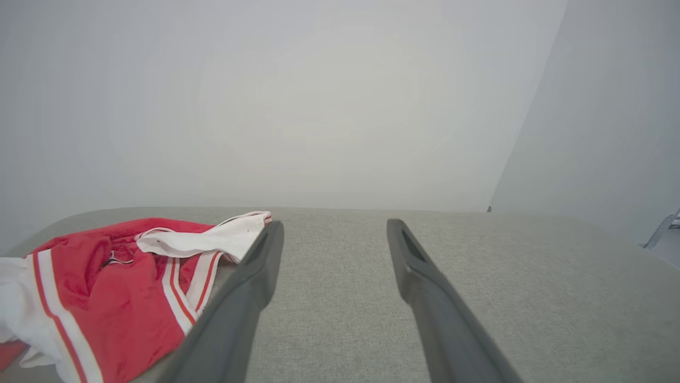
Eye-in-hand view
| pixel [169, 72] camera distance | 47cm |
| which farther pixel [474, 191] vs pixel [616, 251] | pixel [474, 191] |
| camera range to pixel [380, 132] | 62cm |
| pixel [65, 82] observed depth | 44cm |
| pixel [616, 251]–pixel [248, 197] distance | 71cm |
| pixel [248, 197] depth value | 62cm |
